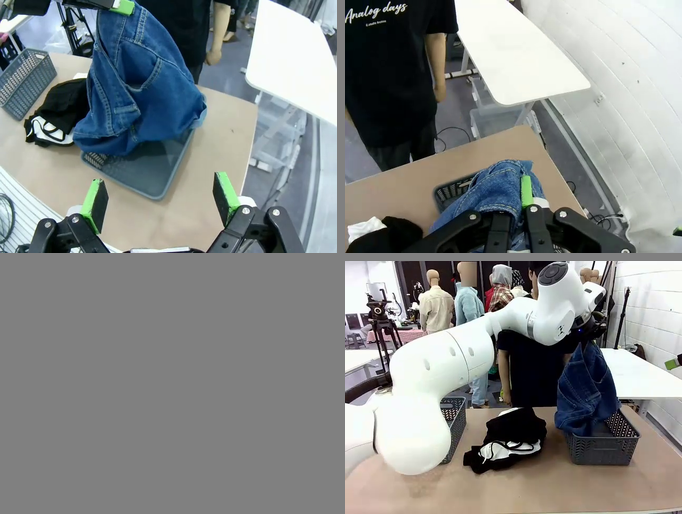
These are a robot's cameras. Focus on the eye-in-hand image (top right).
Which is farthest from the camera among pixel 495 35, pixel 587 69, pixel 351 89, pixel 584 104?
pixel 584 104

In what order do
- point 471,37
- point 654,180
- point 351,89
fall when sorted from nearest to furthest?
point 351,89
point 471,37
point 654,180

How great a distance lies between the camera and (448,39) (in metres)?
1.873

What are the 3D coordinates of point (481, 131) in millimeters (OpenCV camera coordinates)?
(-249, 29, 1548)

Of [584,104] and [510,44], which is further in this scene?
[584,104]

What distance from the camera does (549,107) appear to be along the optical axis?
203.6 centimetres

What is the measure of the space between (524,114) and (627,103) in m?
0.839

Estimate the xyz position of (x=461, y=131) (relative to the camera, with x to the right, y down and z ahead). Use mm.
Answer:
(-444, 31, 1623)

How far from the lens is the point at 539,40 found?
1.136m

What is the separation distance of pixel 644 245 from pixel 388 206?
1.934 meters

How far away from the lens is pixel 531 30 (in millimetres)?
1186

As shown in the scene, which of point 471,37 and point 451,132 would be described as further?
point 451,132

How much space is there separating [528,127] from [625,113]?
1047 mm

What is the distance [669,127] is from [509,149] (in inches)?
46.00

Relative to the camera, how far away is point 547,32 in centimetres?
179.6

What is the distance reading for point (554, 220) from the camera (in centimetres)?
9.7

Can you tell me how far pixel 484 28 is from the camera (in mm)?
1036

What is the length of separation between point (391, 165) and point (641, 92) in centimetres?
157.9

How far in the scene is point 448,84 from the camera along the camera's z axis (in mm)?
1849

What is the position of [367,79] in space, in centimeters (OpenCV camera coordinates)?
(-37.7, -12.6, 38.2)

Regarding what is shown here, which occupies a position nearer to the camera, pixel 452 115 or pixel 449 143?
pixel 449 143

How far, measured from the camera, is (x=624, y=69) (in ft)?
4.020

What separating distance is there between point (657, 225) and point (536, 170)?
1.460 metres
